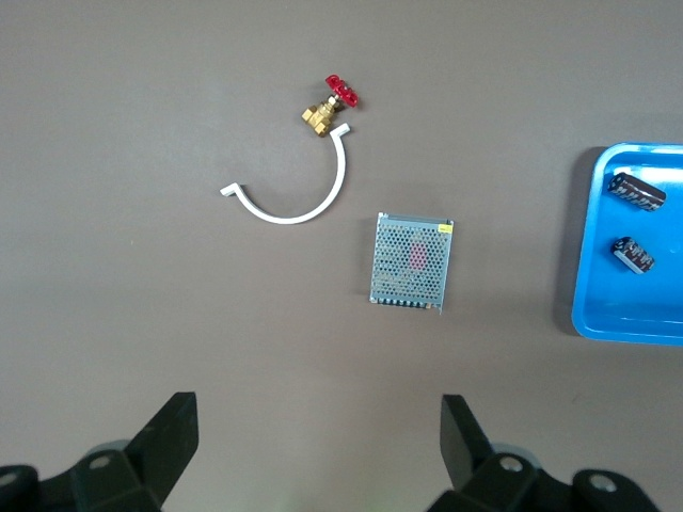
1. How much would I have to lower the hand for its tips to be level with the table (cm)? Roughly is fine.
44 cm
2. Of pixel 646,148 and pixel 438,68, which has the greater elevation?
Pixel 646,148
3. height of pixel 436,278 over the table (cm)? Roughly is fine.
4 cm
